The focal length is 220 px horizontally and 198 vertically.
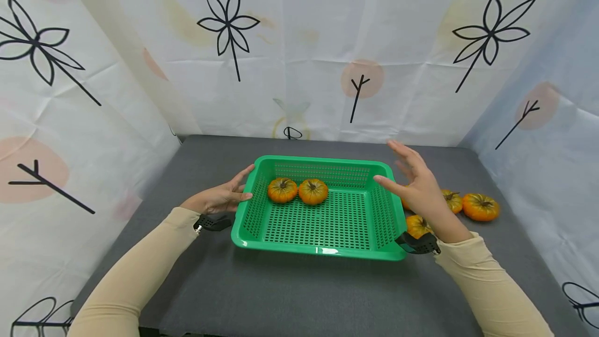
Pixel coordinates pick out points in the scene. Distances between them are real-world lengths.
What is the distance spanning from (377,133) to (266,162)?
1.282 feet

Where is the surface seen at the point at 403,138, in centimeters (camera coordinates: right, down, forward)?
(34.0, -10.7, 72.6)

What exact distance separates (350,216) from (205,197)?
35.3cm

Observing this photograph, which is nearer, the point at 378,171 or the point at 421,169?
the point at 421,169

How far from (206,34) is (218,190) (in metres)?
0.402

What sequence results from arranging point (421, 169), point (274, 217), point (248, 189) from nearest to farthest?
point (421, 169) → point (248, 189) → point (274, 217)

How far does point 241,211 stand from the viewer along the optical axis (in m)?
0.468

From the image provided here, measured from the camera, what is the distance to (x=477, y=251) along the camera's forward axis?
305mm

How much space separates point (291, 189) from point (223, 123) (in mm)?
357

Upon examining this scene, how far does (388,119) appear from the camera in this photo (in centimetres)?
68.2

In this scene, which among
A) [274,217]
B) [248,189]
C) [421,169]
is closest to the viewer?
[421,169]

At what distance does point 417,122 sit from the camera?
67.3 cm

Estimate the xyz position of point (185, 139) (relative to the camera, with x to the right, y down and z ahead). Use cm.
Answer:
(-42.2, -11.4, 80.0)

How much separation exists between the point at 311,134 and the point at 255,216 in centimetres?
37.6

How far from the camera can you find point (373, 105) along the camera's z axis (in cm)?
65.2

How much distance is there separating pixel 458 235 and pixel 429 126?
469mm

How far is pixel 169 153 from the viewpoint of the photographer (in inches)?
29.11

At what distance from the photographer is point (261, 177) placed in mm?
565

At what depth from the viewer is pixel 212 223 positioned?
0.428m

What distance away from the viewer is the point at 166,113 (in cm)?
69.9

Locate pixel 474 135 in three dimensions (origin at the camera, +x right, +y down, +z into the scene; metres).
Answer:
(0.594, -0.124, 0.749)

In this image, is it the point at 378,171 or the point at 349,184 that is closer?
the point at 378,171
